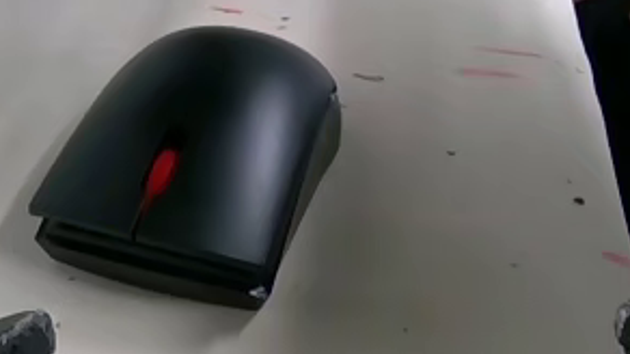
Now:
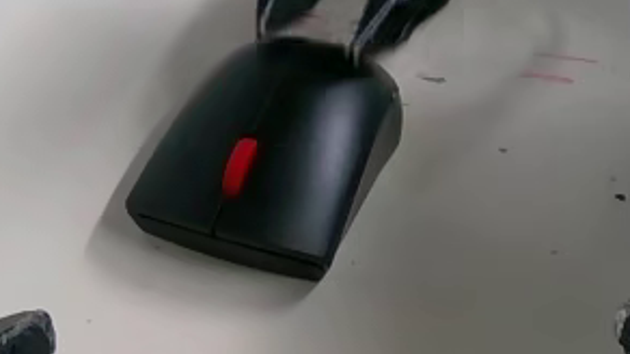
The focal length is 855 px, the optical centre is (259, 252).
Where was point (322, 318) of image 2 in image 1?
[263, 352]
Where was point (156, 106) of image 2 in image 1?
[66, 114]
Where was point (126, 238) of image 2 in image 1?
[34, 268]
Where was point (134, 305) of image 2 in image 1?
hidden
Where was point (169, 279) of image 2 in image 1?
[85, 314]
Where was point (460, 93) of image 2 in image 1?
[399, 92]
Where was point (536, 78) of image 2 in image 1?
[477, 74]
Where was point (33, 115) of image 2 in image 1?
out of view
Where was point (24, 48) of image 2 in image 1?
out of view
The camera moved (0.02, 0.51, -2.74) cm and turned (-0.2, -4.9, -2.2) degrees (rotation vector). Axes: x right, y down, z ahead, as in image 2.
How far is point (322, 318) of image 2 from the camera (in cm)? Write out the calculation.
Same point in image 1: (263, 352)
Lens distortion: small
With the camera's turn undone = (263, 352) rotated by (0.2, 4.9, 2.2) degrees = (332, 351)
Parallax in y = 351 - 318 = 33 px
Pixels from centre = 351 - 252 = 99 px
Depth = (focal length * move down - pixels from centre * move ahead) / parallax = (855 * 0.51 - 99 * (-2.74)) / 33 = (436.05 - (-271.26)) / 33 = 707.31 / 33 = 21.4 cm
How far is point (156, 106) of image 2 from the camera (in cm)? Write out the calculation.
Same point in image 1: (66, 114)
Lens distortion: small
With the camera's turn undone = (66, 114) rotated by (0.2, 4.9, 2.2) degrees = (147, 107)
Parallax in x = 147 - 156 = -9 px, too small to triangulate
Estimated depth ≈ 28.5 cm
